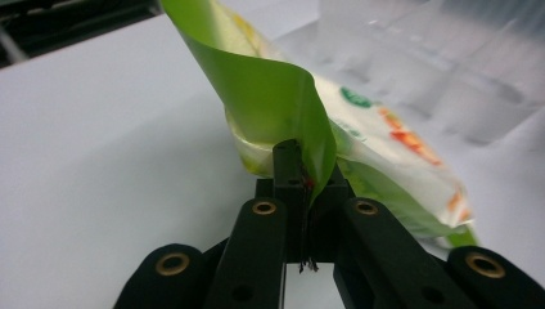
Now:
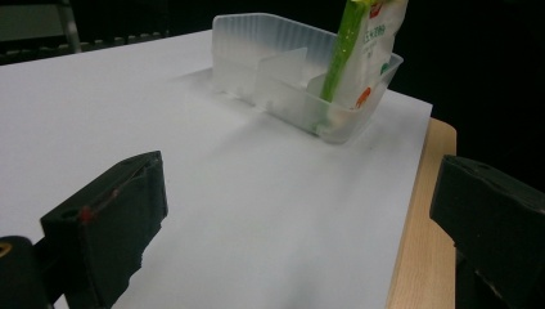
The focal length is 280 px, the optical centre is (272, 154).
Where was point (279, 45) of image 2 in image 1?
out of view
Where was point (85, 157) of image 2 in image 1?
[189, 158]
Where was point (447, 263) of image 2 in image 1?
out of view
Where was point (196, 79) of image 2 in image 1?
[294, 41]
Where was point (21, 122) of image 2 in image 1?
[124, 111]
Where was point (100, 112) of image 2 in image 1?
[197, 95]
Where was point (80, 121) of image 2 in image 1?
[178, 108]
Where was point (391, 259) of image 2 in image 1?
out of view
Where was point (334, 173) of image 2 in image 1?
[484, 190]
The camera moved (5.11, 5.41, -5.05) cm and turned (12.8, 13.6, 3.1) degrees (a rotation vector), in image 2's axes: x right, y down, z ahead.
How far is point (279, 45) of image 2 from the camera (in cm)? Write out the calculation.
Same point in image 1: out of view, so can't triangulate
Depth by eye ≈ 45.8 cm
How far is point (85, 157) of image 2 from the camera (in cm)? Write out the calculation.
Same point in image 1: (189, 158)
Lens distortion: small
With the camera's turn undone = (189, 158) rotated by (-12.8, -13.6, -3.1) degrees = (107, 233)
Disparity in y = 233 − 157 = 76 px
Pixels from centre = 233 − 154 = 79 px
Depth = (focal length × move down − pixels from centre × move ahead) ÷ disparity = (280 × 5.41 − 79 × (-5.05)) ÷ 76 = (1514.8 − (-398.95)) ÷ 76 = 1913.75 ÷ 76 = 25.2 cm
